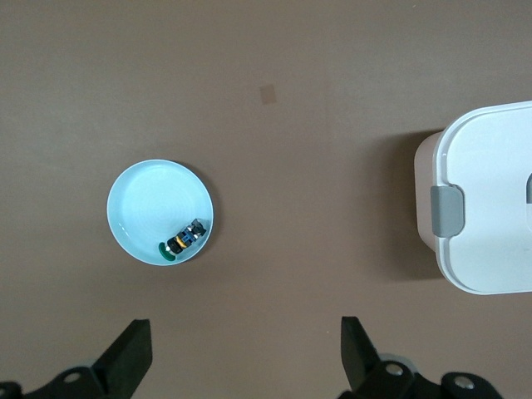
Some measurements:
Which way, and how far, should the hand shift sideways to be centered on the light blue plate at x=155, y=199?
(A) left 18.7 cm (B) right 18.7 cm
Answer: A
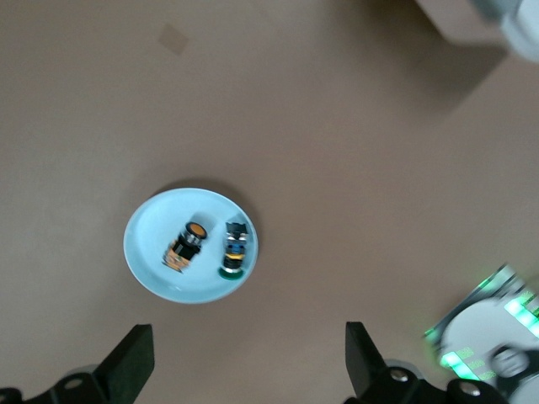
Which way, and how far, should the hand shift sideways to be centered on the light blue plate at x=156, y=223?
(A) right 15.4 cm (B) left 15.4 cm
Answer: B
